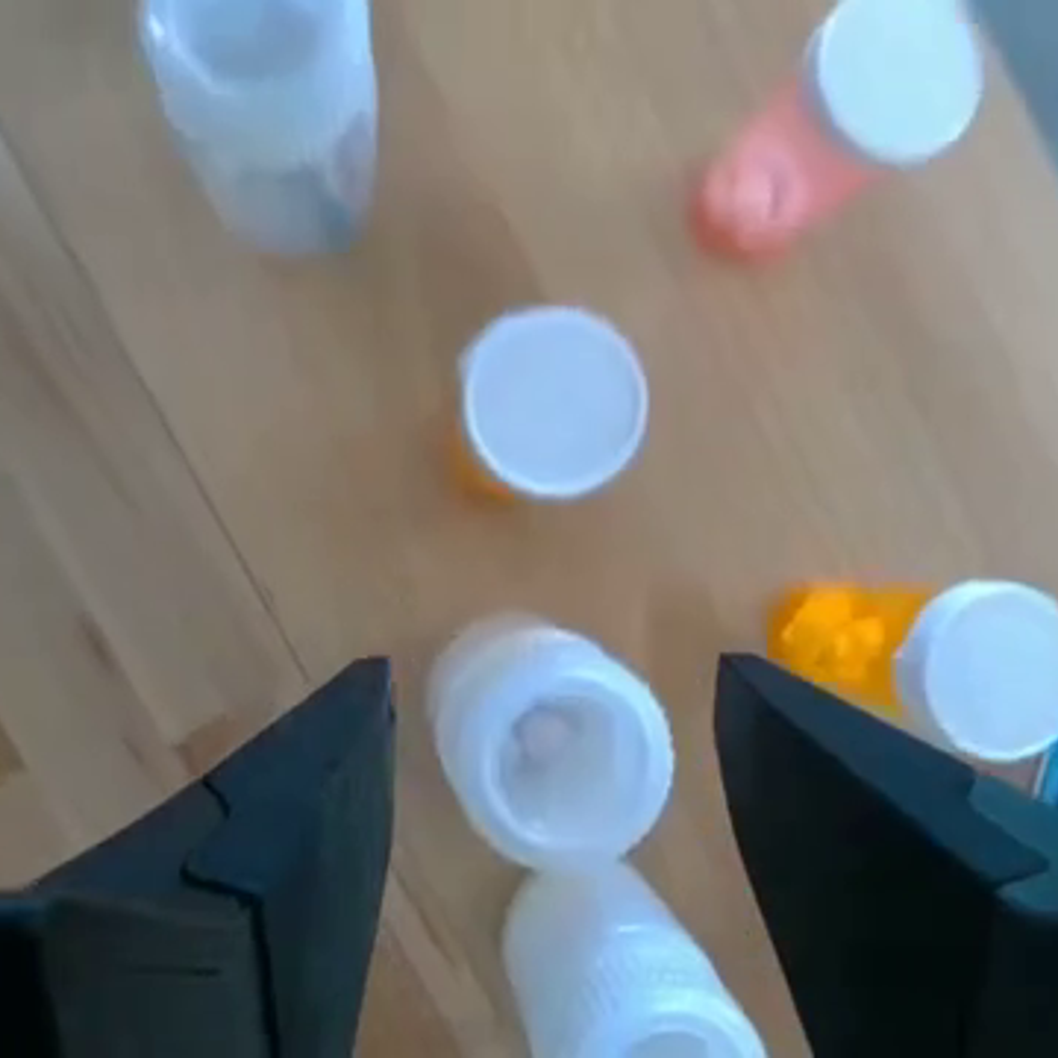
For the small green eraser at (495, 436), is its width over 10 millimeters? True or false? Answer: I don't see a small green eraser.
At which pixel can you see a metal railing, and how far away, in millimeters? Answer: I don't see a metal railing.
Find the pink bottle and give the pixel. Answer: (847, 119)
